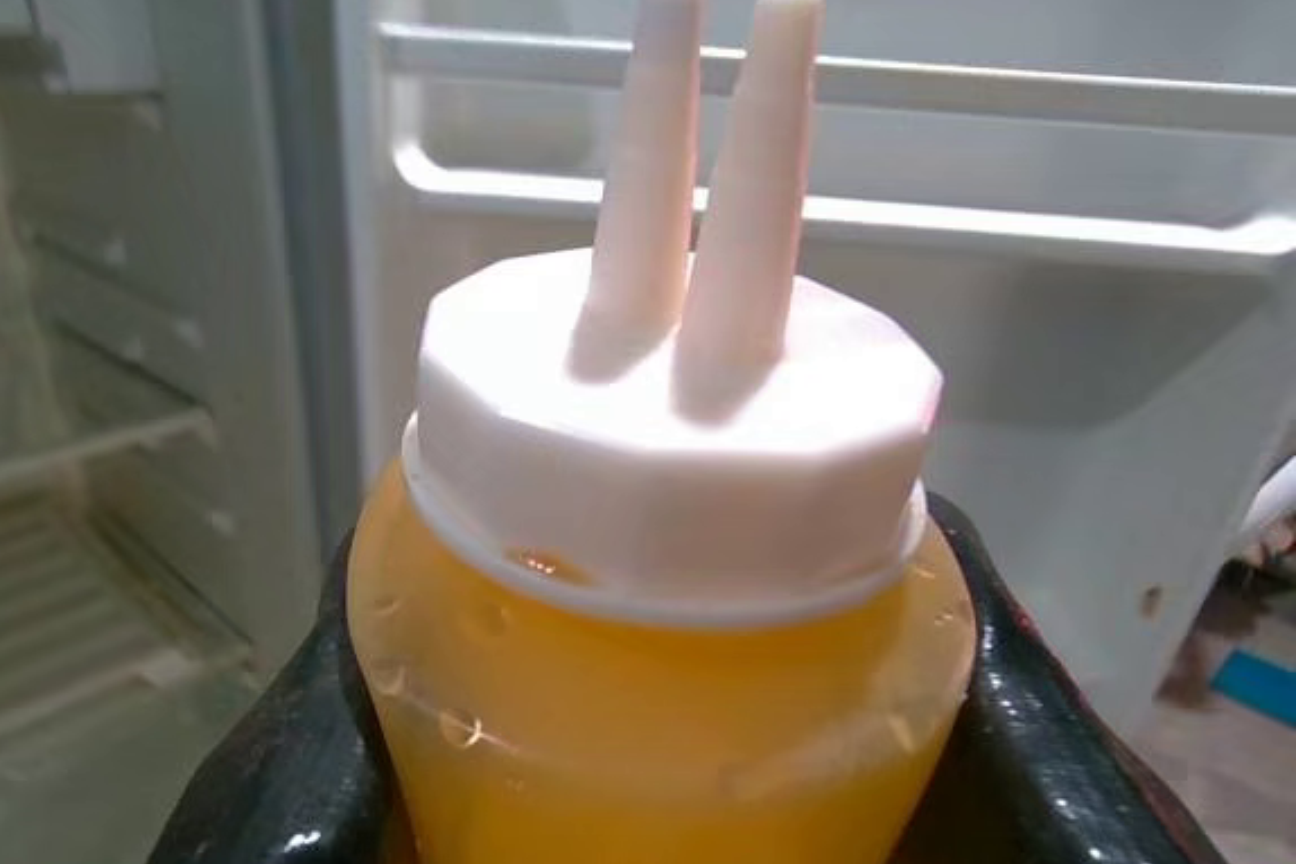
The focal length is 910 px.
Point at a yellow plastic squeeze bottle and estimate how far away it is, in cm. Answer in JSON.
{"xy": [660, 605], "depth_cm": 5.8}
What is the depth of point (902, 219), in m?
0.326
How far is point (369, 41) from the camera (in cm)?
29.5
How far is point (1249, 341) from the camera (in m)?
0.304
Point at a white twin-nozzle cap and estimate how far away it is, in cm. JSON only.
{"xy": [716, 436], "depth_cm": 5.6}
